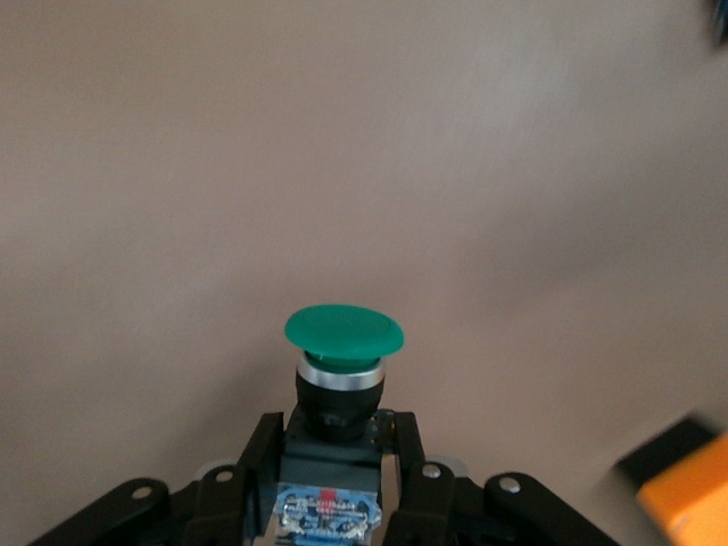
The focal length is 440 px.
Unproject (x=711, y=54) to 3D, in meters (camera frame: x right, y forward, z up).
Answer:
(0.227, 0.287, 0.145)

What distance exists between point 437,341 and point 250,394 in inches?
5.61

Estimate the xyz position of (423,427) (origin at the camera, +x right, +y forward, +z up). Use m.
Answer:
(0.042, 0.326, -0.113)

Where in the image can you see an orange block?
(689, 498)

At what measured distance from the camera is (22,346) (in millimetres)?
322

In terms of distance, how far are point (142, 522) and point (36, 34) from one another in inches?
13.20

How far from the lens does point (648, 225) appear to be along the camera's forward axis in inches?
11.95

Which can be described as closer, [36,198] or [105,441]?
[36,198]

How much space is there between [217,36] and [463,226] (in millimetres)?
209

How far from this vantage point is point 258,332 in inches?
12.52

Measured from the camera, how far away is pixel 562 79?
0.954ft

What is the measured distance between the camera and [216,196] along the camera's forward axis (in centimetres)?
30.5

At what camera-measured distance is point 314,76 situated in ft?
0.962

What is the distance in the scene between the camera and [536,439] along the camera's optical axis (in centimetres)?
32.6

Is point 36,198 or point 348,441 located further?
point 36,198

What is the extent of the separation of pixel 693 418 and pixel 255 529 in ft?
1.109

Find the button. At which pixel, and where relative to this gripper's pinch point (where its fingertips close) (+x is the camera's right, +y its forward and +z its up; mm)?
[342, 331], offset (3, -21, 41)

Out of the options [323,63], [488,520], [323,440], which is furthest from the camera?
[323,63]

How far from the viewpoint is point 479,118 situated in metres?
0.295
